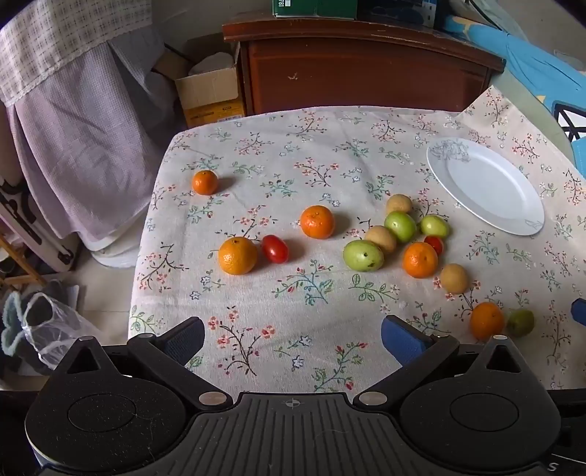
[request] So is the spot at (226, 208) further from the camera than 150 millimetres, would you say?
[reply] Yes.
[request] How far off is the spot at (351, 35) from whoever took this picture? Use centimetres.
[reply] Around 28.9 centimetres.
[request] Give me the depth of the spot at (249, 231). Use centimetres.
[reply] Around 27.1 centimetres.
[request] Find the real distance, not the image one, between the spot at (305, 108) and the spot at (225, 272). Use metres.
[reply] Around 0.310 metres.
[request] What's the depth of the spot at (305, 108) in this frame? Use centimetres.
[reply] Around 40.3 centimetres.
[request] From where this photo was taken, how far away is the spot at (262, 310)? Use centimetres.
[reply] Around 22.1 centimetres.
